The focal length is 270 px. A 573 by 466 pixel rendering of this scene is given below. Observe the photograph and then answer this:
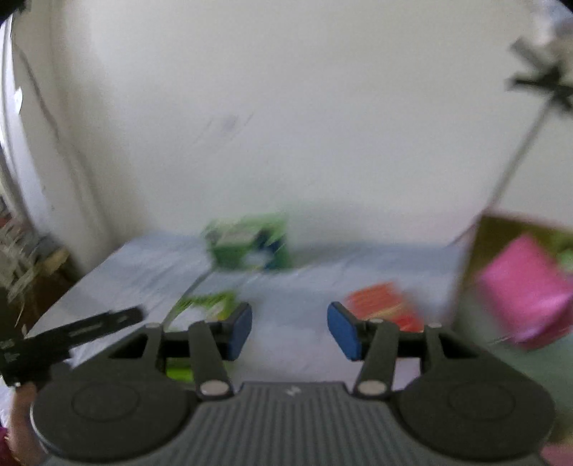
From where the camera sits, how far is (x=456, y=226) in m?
0.34

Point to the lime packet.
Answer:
(208,305)

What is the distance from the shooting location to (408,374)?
197 mm

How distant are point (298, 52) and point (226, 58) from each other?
11.4 centimetres

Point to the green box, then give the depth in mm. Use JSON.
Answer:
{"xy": [251, 244], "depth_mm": 354}

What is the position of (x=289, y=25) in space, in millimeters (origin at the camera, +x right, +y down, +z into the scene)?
(-4, -301, 261)

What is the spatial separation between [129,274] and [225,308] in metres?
0.28

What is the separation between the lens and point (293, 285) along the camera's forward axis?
1.060ft

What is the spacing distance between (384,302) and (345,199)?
0.18 m

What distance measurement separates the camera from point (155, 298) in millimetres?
355

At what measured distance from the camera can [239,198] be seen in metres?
0.46

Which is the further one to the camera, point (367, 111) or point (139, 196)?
point (139, 196)

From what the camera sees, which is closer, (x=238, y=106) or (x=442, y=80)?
(x=442, y=80)

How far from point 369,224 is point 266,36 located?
32.0 centimetres

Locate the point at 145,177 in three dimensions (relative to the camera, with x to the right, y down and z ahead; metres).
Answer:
(-0.323, -0.162, 0.508)

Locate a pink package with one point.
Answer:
[526, 290]

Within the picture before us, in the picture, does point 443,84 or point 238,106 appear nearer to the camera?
point 443,84

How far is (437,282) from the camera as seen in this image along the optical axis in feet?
0.92

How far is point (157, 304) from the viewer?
0.34m

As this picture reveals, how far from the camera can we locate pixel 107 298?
0.38 m

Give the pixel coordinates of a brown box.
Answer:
[501, 229]

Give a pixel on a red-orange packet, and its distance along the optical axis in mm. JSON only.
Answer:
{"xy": [387, 308], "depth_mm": 250}
